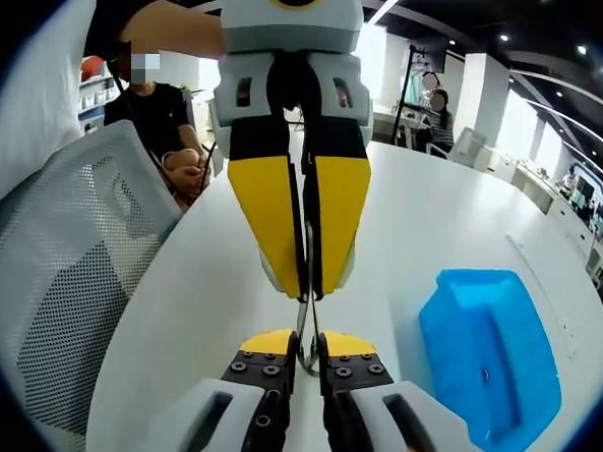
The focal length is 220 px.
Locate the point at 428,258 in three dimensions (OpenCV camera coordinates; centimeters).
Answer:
(15.2, 3.7, 22.3)

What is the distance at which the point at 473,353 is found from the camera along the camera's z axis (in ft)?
0.267

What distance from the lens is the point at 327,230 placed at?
68mm

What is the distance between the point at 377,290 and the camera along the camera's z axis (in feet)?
0.606

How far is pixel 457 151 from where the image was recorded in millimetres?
1539

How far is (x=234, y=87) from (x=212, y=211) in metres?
0.208

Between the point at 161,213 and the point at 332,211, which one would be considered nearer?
the point at 332,211

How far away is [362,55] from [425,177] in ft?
13.185

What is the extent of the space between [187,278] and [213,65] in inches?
188.50

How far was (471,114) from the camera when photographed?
2.577 meters

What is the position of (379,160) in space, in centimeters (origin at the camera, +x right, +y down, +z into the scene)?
(19.1, -16.4, 48.9)

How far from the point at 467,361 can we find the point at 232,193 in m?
0.331

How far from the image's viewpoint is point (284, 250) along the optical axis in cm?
6.6

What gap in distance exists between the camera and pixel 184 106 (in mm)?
768

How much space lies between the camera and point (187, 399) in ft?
0.140

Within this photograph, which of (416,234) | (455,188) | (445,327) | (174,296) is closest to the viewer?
(445,327)

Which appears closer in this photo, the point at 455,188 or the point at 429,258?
the point at 429,258
